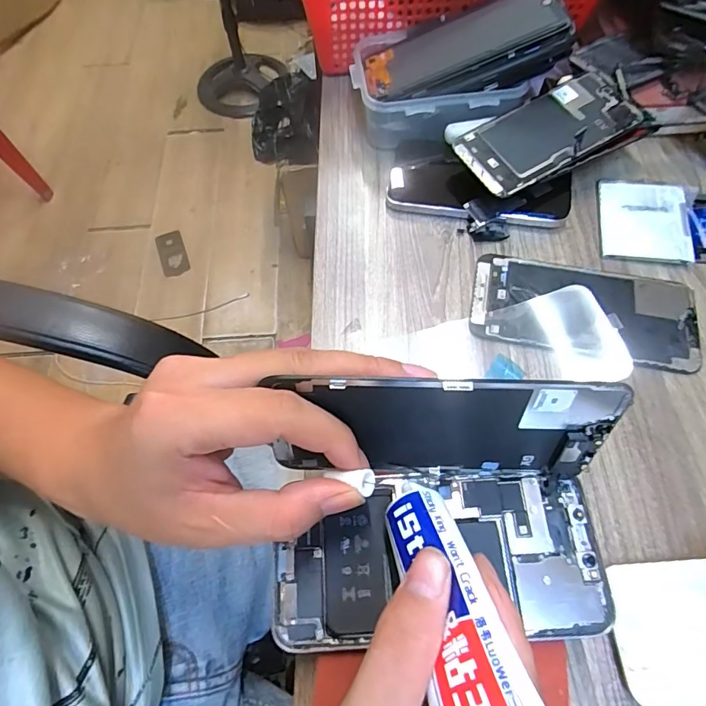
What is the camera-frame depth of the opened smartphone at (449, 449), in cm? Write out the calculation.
Opposite edges: (261, 385), (628, 385)
Actual span parallel to the image plane: about 16.2 cm
Span in the image = 628 - 261 = 367 px
Focal length: about 460 px
Distance from the camera = focal length * actual span / span in the image = 460 * 16.2 / 367 = 20.3 cm
